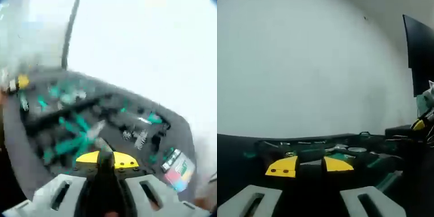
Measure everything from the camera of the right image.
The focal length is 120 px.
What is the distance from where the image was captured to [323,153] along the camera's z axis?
28.8 cm

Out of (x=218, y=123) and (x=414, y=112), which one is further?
(x=414, y=112)

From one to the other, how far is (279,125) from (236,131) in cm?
24.8

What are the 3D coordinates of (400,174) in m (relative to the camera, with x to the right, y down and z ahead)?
(0.127, 0.109, 0.150)

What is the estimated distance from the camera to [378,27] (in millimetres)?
1539

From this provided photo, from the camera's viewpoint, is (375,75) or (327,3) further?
(375,75)

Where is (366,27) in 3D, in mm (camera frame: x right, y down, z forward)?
(592, -1087, 1311)

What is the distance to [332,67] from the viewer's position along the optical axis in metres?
0.885

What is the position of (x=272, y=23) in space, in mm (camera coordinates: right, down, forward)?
(-336, -562, 602)

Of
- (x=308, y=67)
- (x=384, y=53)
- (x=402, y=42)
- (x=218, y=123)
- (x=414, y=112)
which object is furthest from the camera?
(x=414, y=112)

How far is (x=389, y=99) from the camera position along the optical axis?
57.82 inches

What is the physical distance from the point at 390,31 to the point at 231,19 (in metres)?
2.314

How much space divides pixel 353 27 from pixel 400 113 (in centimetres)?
148.9

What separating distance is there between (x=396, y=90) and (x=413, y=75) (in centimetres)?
49.8

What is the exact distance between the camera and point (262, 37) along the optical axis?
57.1 centimetres

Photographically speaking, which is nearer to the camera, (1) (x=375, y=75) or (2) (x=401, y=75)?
(1) (x=375, y=75)

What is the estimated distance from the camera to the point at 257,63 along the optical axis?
22.06 inches

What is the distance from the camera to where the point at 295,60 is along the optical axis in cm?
70.1

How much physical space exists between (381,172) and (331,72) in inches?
31.45

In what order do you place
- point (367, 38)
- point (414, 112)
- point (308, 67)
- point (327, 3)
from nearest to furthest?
1. point (308, 67)
2. point (327, 3)
3. point (367, 38)
4. point (414, 112)

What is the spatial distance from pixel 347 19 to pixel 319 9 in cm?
38.3

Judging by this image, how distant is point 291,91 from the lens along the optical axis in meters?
0.685

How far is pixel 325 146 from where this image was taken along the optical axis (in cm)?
36.4
